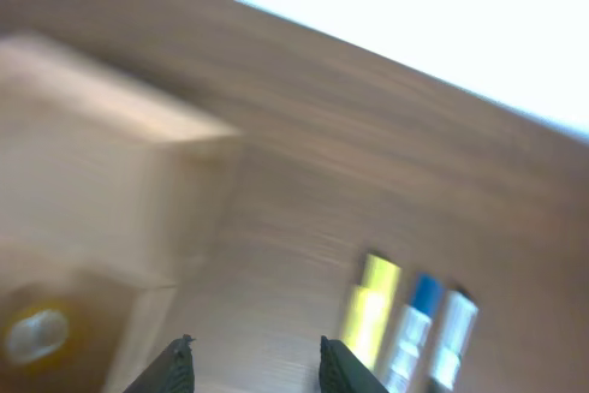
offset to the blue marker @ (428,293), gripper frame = Right: 182 mm, down: 181 mm, forward: 278 mm
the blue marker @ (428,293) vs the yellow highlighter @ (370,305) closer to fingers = The yellow highlighter
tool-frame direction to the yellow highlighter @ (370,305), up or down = Down
